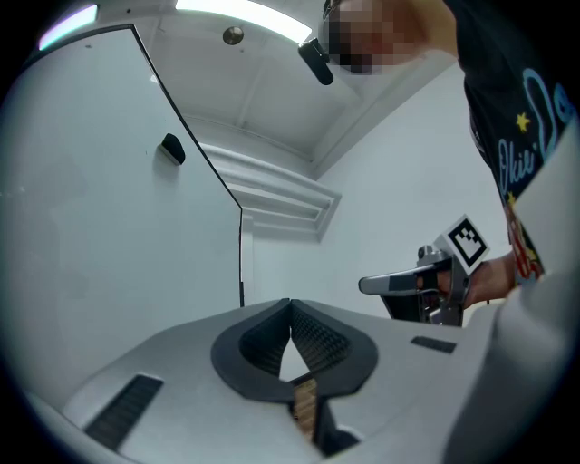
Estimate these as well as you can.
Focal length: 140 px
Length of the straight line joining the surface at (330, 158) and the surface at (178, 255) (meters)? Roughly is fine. 2.16 meters
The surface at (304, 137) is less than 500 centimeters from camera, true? yes
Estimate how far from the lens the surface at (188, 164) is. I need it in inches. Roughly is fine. 18 inches
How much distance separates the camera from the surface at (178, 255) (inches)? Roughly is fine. 16 inches
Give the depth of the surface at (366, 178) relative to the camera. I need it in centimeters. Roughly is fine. 130 centimeters
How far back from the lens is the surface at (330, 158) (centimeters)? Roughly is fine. 188 centimeters
